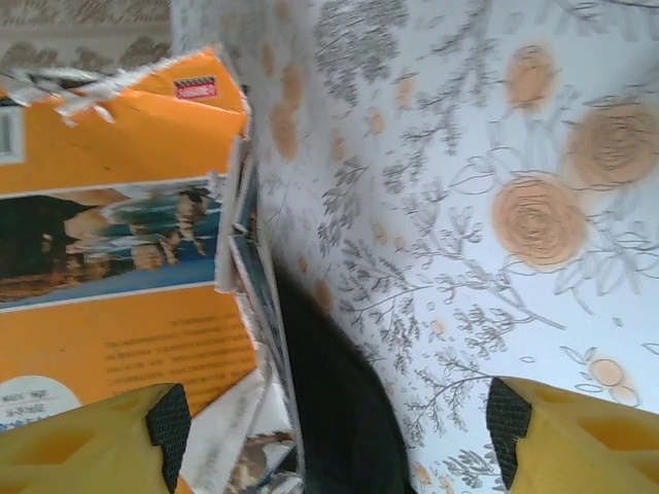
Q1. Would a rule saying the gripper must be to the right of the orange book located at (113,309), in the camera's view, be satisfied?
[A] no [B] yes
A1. [B]

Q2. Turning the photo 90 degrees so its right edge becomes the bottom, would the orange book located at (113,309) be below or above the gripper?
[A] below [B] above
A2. [B]

